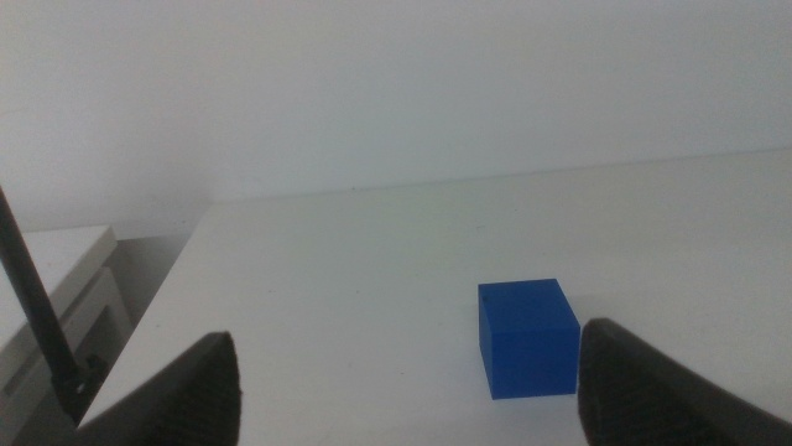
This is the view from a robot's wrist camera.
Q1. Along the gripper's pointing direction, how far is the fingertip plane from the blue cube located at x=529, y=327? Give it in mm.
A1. approximately 183 mm

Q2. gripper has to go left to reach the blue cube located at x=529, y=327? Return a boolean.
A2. false

